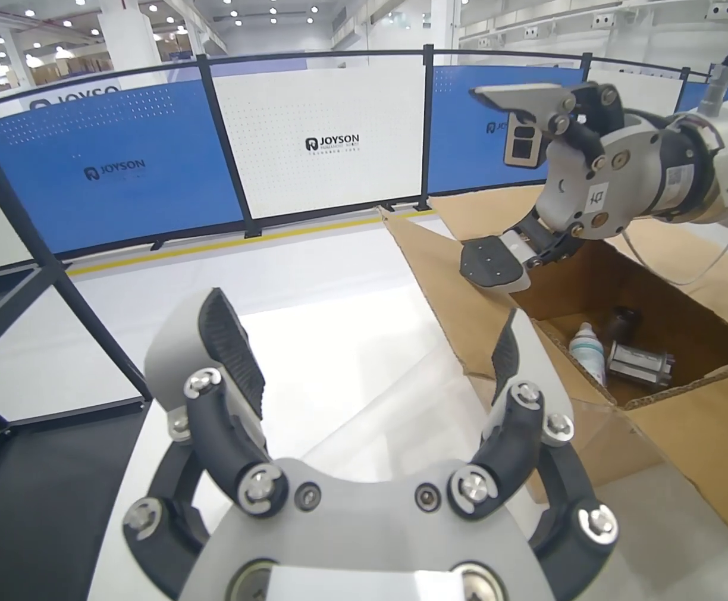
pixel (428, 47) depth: 1.89 m
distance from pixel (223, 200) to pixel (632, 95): 3.85 m
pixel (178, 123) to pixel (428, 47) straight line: 1.79 m
